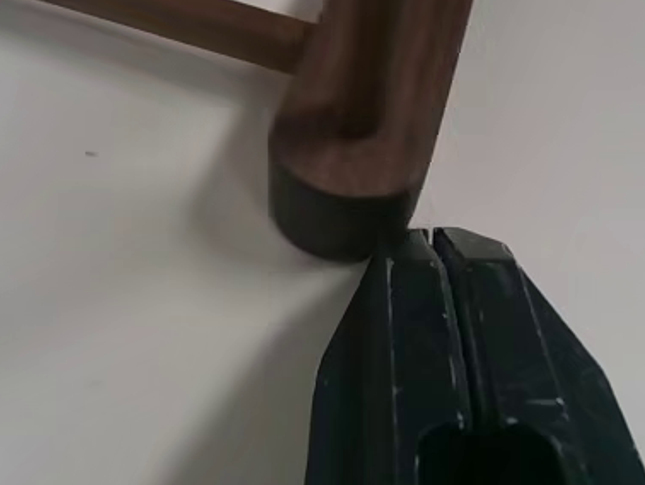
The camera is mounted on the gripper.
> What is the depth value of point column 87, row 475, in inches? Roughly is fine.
4
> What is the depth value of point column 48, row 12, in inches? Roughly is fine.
5
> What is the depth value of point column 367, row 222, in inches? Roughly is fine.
4
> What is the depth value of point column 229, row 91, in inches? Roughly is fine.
5
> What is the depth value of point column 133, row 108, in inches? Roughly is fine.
5
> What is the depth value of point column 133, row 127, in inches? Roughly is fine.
5
